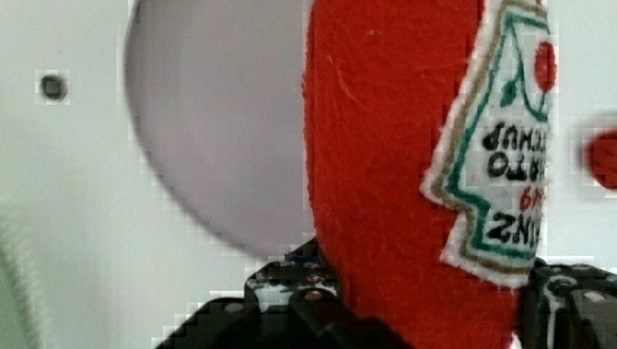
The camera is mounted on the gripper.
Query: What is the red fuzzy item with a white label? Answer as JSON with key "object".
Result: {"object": "plush ketchup bottle"}
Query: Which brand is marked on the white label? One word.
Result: Heinz
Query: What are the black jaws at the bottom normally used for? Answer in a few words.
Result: gripping objects
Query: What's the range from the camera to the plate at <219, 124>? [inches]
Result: 11.3
